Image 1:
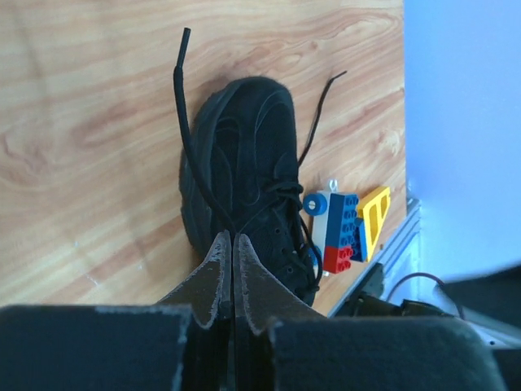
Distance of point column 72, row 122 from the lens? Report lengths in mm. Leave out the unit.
217
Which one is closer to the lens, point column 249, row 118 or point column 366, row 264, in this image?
point column 249, row 118
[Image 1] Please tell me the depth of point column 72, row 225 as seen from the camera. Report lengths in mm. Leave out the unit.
226
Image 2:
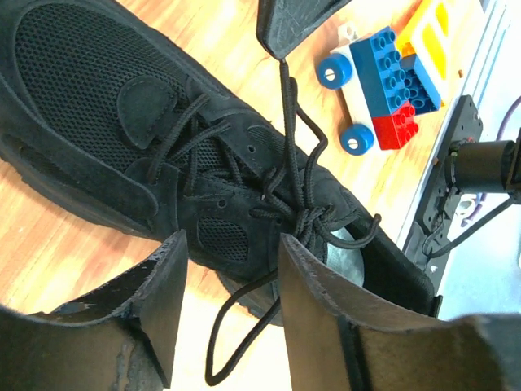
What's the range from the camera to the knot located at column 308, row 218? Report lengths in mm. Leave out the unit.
155
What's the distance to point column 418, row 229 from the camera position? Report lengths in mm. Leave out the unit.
425
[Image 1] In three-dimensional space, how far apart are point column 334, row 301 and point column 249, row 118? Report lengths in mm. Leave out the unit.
372
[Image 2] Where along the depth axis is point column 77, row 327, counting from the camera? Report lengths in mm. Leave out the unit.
42
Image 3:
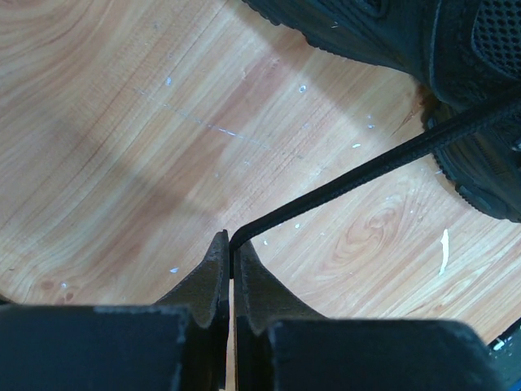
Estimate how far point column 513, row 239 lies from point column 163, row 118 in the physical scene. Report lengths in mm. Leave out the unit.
228
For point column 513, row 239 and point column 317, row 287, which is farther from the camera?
point column 513, row 239
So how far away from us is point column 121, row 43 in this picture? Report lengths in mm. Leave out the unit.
126
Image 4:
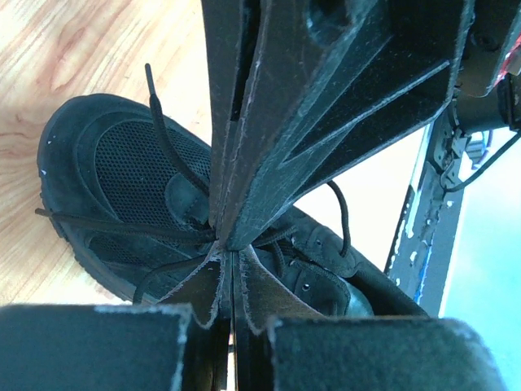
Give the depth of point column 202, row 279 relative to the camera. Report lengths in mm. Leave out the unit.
94
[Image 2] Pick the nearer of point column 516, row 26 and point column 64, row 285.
point column 64, row 285
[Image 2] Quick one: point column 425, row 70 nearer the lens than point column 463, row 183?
Yes.
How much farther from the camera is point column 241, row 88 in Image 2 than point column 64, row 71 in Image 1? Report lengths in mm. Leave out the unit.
45
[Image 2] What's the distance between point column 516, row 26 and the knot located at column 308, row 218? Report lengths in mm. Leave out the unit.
660
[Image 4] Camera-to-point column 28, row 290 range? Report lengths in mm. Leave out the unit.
191
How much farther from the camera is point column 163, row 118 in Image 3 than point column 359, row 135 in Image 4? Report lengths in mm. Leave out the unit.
31
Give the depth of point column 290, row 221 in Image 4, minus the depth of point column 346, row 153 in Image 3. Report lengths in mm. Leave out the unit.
26
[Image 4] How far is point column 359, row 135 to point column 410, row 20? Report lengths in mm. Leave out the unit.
37
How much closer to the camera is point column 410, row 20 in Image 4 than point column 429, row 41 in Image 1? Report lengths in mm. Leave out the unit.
542
